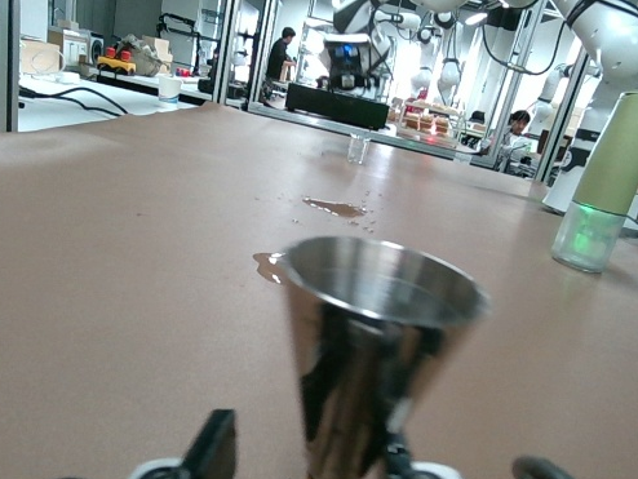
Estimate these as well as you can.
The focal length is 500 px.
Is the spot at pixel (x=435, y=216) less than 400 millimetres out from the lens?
no
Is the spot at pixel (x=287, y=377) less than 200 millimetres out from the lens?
no
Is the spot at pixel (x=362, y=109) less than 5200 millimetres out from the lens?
yes
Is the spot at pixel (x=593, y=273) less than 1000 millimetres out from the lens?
yes
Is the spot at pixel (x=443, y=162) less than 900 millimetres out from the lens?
no
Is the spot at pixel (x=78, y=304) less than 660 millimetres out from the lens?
yes
